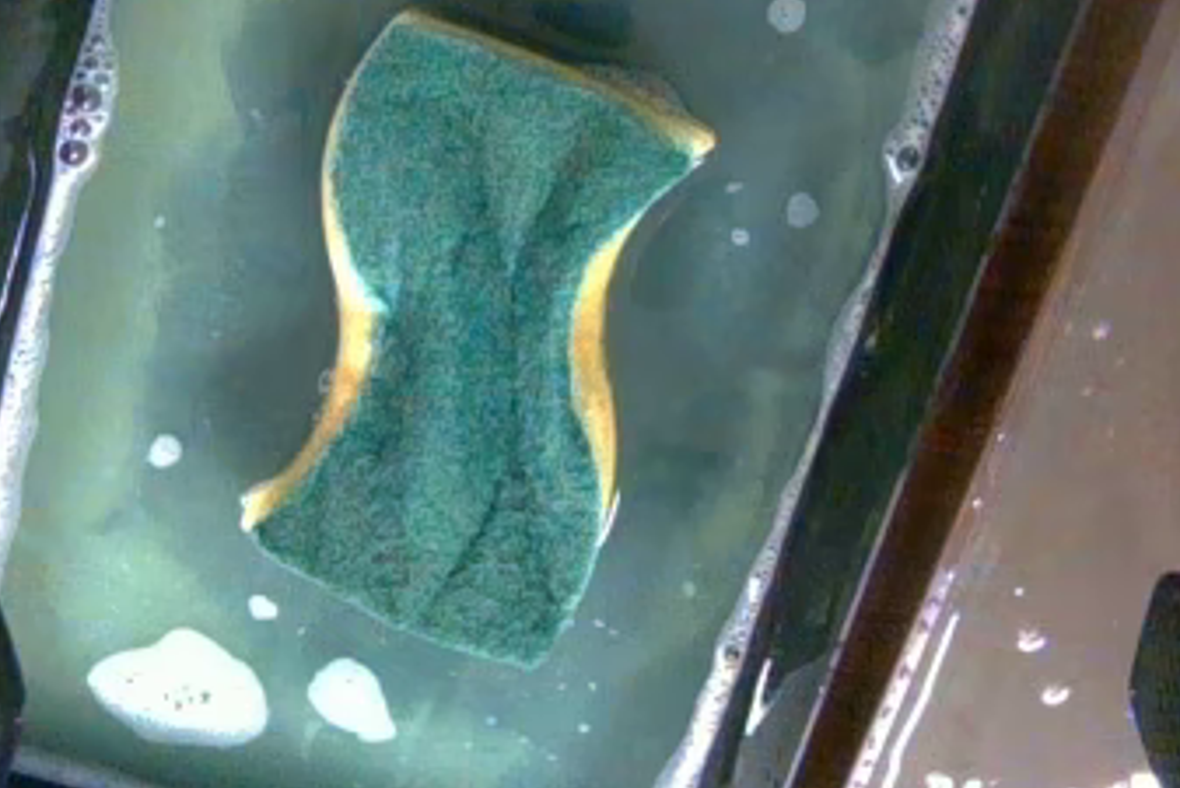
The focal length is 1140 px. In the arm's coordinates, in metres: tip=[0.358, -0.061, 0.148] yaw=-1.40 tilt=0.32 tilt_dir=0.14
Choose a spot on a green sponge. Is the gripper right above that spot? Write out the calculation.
Green sponge: at (498, 155)
Spot straight below the gripper: (572, 329)
Gap right in the image ≈ -0.015 m
Gap up in the image ≈ 0.033 m
Image right, in the arm's axes = (cos(yaw), sin(yaw)) = (cos(-1.40), sin(-1.40)) = (0.170, -0.985)
Image up, in the arm's axes = (-sin(yaw), cos(yaw)) = (0.985, 0.170)
Move = gap right × image right + gap up × image up = -0.015 × (0.170, -0.985) + 0.033 × (0.985, 0.170) = (0.030, 0.020) m
Target = tip + move = (0.358, -0.061) + (0.030, 0.020) = (0.388, -0.041) m
Length of the move = √(0.030² + 0.020²) = 0.036 m
Lined up (within 0.02 m)? 0.036 ≥ 0.02, so no
